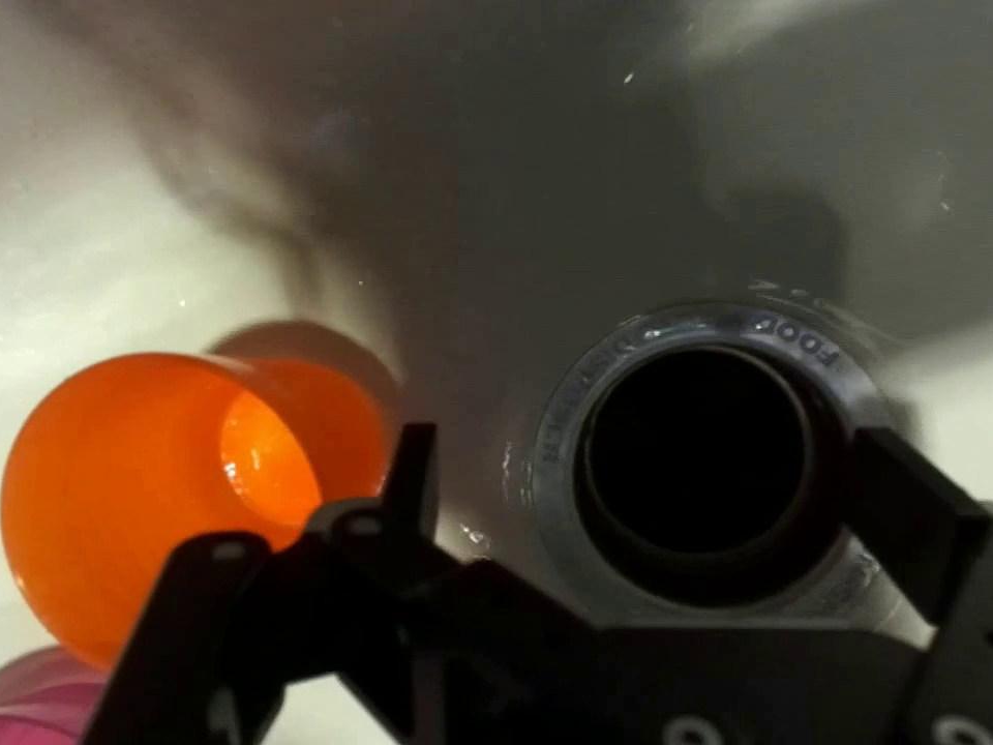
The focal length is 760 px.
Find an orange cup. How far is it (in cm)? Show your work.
Position in the image: (129, 497)
Endpoints: (12, 574), (326, 366)
Size in the image = sqrt((326 - 12)^2 + (574 - 366)^2) = 377 px
Actual size ≈ 10.1 cm
Distance from the camera = focal length * actual size / size in the image = 760 * 10.1 / 377 = 20.4 cm
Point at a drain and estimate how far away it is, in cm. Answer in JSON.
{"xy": [698, 467], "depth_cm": 24.4}
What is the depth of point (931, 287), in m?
0.225
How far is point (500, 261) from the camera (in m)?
0.240
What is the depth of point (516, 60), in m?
0.232
